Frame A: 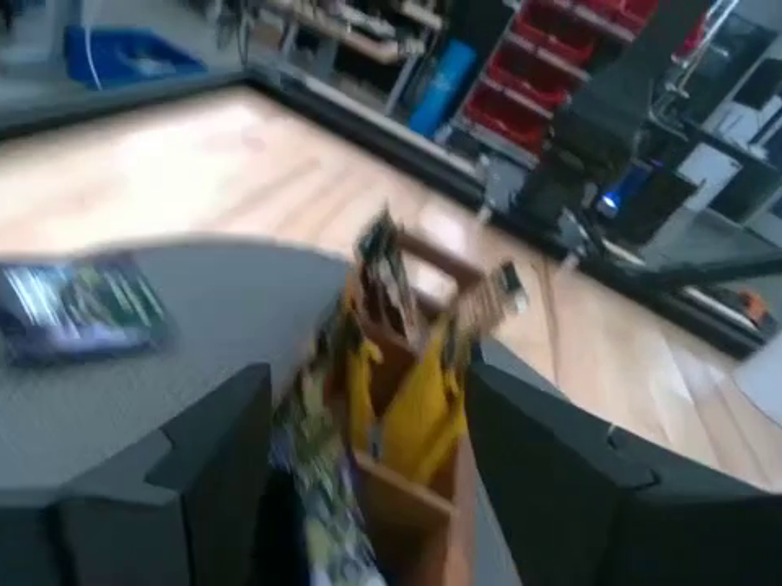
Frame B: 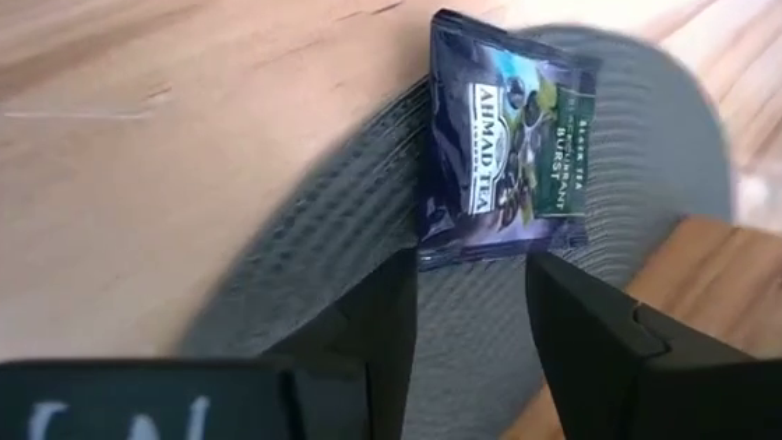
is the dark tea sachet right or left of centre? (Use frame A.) left
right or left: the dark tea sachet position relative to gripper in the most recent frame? right
